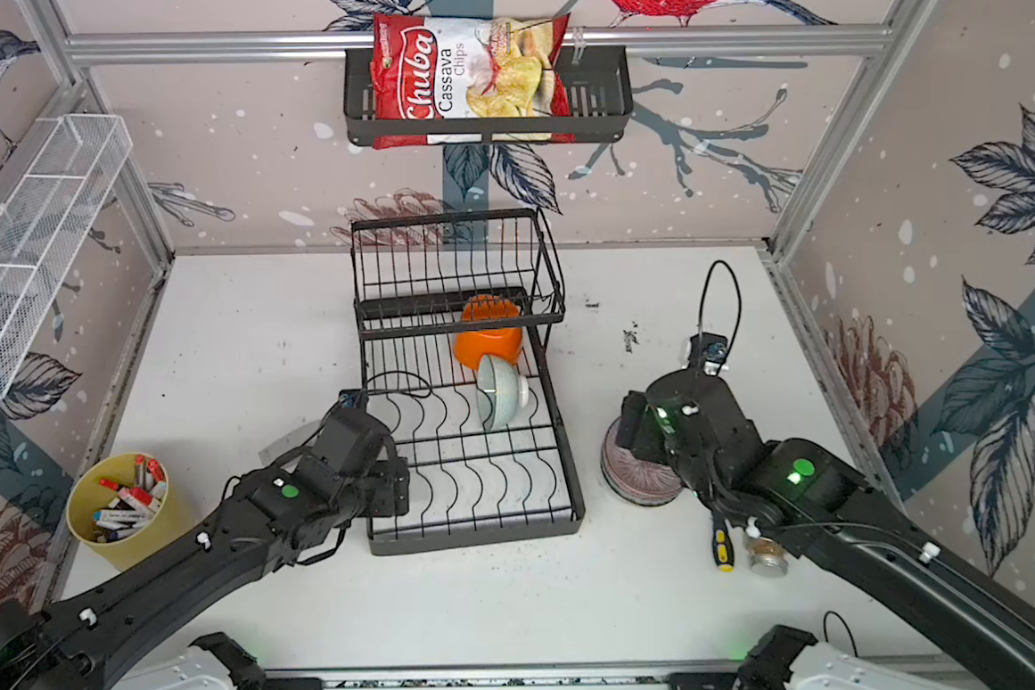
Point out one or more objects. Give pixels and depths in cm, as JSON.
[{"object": "red cassava chips bag", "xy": [422, 66], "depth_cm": 88.7}, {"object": "white wire mesh shelf", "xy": [52, 195], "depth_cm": 87.4}]
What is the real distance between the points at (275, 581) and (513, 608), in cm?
31.3
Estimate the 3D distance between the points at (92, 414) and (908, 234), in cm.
127.5
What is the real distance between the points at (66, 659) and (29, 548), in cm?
56.9
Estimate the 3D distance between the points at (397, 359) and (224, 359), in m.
0.29
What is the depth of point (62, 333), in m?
0.97
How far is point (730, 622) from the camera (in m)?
0.81
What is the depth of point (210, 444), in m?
0.98
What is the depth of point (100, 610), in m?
0.45
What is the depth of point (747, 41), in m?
0.93
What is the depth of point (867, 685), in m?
0.58
